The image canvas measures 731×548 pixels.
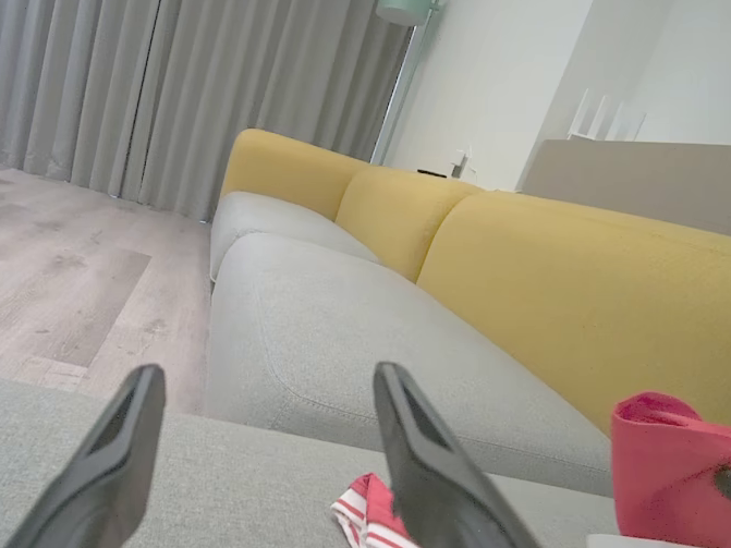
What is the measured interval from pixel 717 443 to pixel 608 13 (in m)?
2.008

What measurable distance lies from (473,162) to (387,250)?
610 mm

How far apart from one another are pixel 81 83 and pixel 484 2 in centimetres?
232.7

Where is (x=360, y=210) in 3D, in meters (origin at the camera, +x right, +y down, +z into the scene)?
(-0.034, -0.282, 2.496)

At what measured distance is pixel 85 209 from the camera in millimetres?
2657

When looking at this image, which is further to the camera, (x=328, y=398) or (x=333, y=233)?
(x=333, y=233)

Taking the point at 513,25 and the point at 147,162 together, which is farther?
the point at 147,162

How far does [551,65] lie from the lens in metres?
2.019

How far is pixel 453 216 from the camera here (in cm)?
168.1

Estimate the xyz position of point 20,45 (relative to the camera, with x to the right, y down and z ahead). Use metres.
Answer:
(-2.077, -1.411, 3.031)

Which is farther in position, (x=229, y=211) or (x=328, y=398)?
(x=229, y=211)

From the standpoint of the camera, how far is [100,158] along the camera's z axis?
10.785ft

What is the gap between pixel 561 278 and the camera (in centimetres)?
114.2

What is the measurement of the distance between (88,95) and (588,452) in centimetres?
345.5

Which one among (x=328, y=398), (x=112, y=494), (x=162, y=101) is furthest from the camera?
(x=162, y=101)

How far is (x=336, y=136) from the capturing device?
3681 millimetres

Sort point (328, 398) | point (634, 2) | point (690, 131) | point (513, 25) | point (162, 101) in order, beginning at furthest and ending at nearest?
point (162, 101)
point (513, 25)
point (634, 2)
point (690, 131)
point (328, 398)

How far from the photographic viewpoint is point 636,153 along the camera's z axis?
1536 mm

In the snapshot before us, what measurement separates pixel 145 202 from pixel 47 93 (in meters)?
0.875

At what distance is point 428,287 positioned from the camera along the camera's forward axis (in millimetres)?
1663

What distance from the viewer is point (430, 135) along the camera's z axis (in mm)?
2882

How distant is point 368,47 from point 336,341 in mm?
3250

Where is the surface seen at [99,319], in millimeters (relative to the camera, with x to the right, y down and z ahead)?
(-745, 122, 1391)
